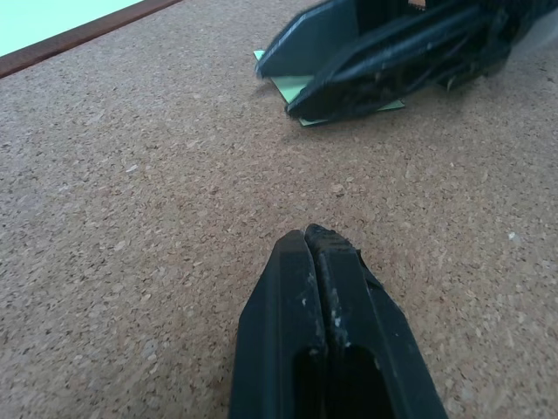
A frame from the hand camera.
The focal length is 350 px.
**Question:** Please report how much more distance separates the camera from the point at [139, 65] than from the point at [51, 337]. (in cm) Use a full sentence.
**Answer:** The front-to-back separation from the point at [51, 337] back to the point at [139, 65] is 9.6 centimetres.

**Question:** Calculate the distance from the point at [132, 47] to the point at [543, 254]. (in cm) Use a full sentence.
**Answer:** In the real scene, the point at [132, 47] and the point at [543, 254] are separated by 21.9 centimetres, point to point.

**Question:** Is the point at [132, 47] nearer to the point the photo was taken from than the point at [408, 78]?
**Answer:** no

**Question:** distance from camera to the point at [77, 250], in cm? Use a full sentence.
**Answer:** The point at [77, 250] lies at roughly 10.6 centimetres from the camera.

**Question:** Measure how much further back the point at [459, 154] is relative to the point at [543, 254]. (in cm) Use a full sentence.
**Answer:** The depth of the point at [459, 154] exceeds that of the point at [543, 254] by 3.1 centimetres.

